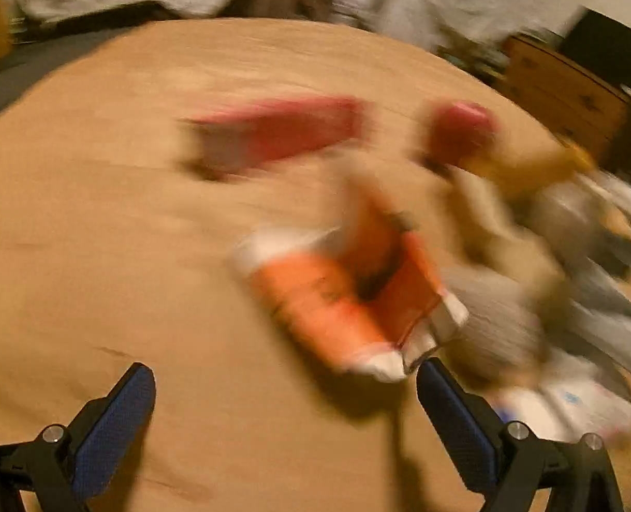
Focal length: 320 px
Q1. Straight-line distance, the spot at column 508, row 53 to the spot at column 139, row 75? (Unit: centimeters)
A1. The spot at column 508, row 53 and the spot at column 139, row 75 sit about 186.0 centimetres from each other.

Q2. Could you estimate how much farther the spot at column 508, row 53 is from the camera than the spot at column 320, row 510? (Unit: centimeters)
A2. The spot at column 508, row 53 is more remote from the camera than the spot at column 320, row 510 by 118.2 centimetres.

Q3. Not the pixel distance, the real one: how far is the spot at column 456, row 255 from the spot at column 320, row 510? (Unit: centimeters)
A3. distance from the spot at column 456, row 255 to the spot at column 320, row 510 is roughly 19.0 centimetres

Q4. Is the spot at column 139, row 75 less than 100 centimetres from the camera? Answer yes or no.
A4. yes

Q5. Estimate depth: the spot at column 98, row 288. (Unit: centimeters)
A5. From where the picture was taken, the spot at column 98, row 288 is about 15.5 centimetres away.

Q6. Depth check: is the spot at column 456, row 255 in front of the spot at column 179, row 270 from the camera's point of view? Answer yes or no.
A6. no

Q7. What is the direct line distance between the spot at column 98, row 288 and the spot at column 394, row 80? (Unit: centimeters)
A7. The distance from the spot at column 98, row 288 to the spot at column 394, row 80 is 63.6 centimetres.

